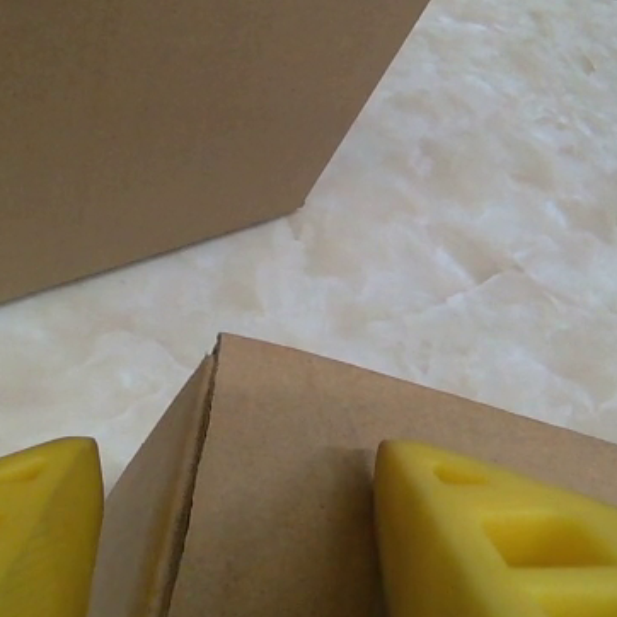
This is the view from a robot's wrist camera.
gap between jaw tips and the brown cardboard box at (236, 530)? In metres, please.
0.009 metres
